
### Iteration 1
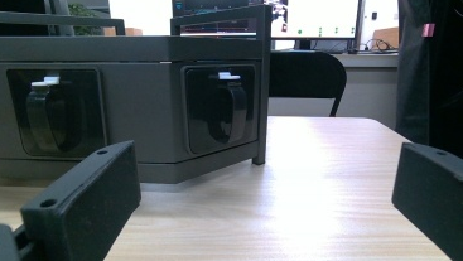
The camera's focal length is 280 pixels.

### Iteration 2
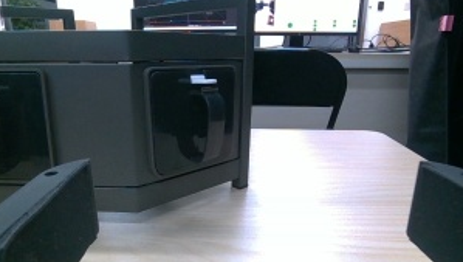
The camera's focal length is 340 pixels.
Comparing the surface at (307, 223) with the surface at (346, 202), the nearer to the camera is the surface at (307, 223).
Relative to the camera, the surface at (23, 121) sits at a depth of 20.8 centimeters.
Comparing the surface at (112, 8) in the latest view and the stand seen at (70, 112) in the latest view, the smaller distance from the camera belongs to the stand seen at (70, 112) in the latest view.
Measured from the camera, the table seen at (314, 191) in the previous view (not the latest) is 23.7 centimeters away.
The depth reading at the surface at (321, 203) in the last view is 26.6 centimeters.
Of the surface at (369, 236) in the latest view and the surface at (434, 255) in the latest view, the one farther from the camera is the surface at (369, 236) in the latest view.
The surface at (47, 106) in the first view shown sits 19.8 centimeters from the camera.
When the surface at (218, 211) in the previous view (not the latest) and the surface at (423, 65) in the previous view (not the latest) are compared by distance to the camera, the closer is the surface at (218, 211) in the previous view (not the latest).
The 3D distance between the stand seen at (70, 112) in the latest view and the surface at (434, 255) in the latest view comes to 20.1 centimeters.
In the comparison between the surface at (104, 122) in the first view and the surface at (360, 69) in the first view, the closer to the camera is the surface at (104, 122) in the first view.
